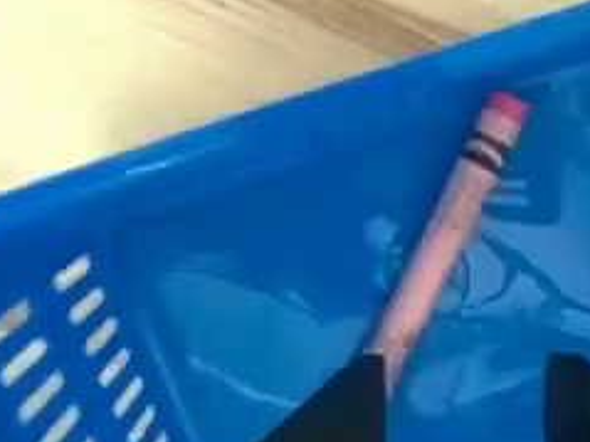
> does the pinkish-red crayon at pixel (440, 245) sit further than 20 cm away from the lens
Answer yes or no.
No.
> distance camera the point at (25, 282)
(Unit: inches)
It's roughly 5.7 in from the lens.
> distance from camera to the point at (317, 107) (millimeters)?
Close to 107 mm.
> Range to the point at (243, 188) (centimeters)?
It's roughly 16.8 cm from the lens.
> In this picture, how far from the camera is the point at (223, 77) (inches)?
It's about 6.5 in away.
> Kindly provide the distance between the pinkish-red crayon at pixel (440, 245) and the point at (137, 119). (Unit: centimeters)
Roughly 6.6 cm.
